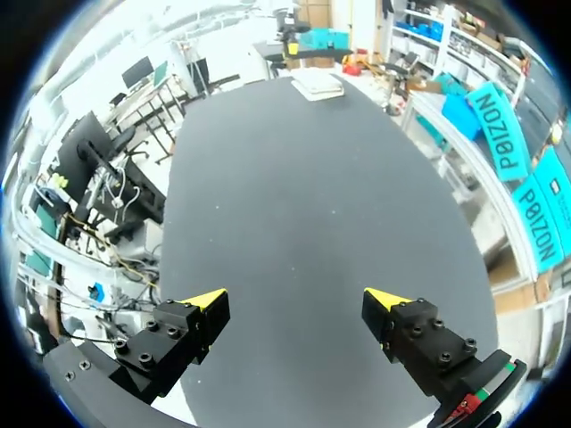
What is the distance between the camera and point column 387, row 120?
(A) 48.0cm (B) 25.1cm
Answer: A
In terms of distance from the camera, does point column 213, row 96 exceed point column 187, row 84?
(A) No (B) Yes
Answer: A
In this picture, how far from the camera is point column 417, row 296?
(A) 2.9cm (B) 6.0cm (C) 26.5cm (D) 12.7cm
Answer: C
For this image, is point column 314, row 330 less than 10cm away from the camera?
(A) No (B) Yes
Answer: A
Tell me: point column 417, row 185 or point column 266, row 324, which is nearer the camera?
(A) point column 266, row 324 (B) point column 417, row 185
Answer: A
